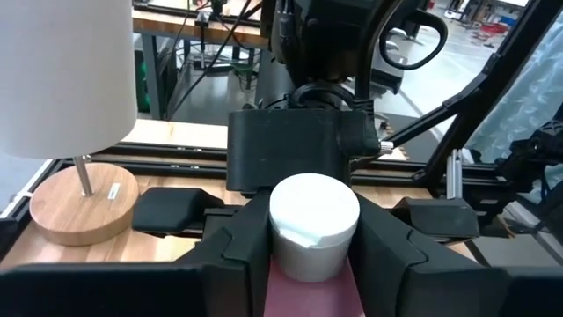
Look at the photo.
(1) Measured from the gripper fingertips, where does the pink shoulder sit? Use cm and the camera axes x right, y down, z forward, and give x, y, z.
Solution: [-0.1, 2.4, -1.9]
